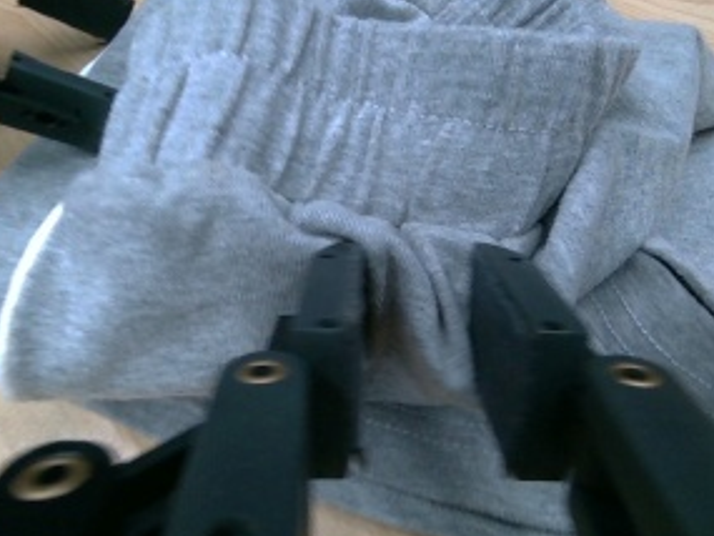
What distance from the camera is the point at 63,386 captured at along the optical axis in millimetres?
106

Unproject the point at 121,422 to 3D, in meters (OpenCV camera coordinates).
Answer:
(-0.058, 0.038, 0.136)

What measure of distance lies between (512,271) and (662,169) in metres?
0.080

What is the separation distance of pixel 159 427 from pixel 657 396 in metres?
0.110

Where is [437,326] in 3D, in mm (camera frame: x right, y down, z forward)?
(15, 11, 103)

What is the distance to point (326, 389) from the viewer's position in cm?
7.4

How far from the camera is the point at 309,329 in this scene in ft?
0.242

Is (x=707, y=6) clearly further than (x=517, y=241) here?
Yes

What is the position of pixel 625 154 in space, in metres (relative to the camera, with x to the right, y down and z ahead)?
(0.071, -0.030, 0.142)

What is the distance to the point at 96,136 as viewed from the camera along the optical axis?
190 millimetres

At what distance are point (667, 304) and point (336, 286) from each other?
0.088 meters

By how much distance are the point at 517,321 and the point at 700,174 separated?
129mm

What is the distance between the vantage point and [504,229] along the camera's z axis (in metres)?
0.132

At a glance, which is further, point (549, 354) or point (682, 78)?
point (682, 78)

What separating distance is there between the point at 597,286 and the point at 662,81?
0.231ft

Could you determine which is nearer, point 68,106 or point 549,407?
point 549,407

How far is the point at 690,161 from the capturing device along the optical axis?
6.72 inches

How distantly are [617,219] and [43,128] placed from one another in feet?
0.590

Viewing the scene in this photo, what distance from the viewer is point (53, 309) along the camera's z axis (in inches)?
4.12

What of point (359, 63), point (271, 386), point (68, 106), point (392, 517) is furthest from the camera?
point (68, 106)

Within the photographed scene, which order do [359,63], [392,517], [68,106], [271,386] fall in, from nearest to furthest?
1. [271,386]
2. [392,517]
3. [359,63]
4. [68,106]

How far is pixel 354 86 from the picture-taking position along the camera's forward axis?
137 mm

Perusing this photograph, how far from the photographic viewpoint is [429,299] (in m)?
0.105
